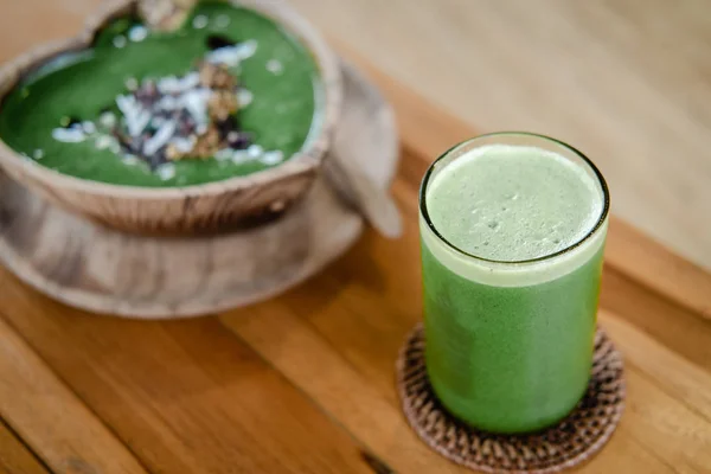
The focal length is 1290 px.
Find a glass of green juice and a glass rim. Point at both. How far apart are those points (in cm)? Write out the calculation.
Glass of green juice: pixel (512, 277), depth ≈ 49.8 cm
Glass rim: pixel (514, 134), depth ≈ 53.7 cm
Gap across the image ≈ 5.9 cm
Depth gap = 53.7 - 49.8 = 3.9 cm
Straight-line distance = √(gap across the image² + depth gap²) = √(5.9² + 3.9²) = 7.1 cm
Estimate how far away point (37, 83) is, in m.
0.703
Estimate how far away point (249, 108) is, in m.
0.696
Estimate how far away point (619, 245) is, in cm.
63.1
